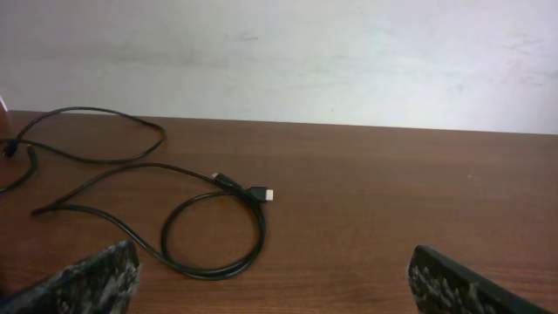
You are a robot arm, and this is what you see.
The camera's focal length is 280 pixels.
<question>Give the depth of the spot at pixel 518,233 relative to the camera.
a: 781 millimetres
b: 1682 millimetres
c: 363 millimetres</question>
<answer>c</answer>
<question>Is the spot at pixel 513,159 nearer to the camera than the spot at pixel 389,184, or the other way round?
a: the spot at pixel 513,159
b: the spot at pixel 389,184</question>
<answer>b</answer>
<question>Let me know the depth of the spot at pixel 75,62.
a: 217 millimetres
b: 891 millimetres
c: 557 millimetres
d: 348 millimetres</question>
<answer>c</answer>
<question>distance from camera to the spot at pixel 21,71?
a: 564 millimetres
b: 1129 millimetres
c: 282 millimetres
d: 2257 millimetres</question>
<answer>a</answer>
